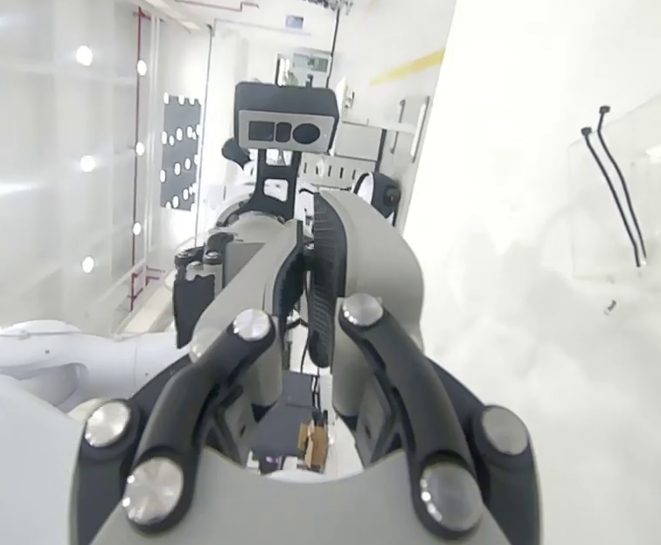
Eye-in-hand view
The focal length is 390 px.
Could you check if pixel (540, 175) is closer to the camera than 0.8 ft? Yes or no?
No

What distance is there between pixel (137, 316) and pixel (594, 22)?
25.2 ft

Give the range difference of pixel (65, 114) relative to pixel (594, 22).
15.1 ft

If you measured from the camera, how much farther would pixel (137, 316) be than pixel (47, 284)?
6.0 ft

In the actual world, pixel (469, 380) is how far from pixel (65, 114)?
20.8 ft

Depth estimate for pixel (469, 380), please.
1.4 ft

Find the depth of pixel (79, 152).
17.1 ft

